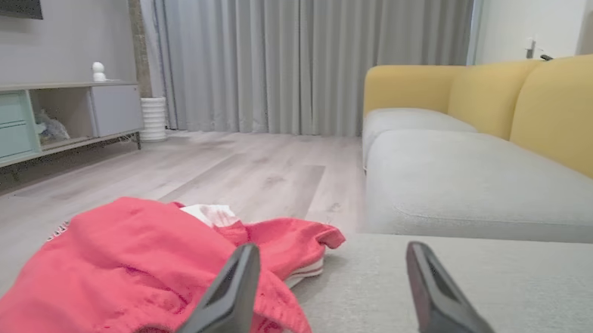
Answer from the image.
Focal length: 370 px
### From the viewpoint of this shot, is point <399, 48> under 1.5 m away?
no

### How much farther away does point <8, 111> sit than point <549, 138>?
0.72 m

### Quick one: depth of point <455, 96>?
2.60 m

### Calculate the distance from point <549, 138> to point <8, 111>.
2.41 m

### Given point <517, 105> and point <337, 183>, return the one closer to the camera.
point <517, 105>

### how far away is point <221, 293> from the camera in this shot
0.09 m

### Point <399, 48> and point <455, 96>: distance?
1.26 m

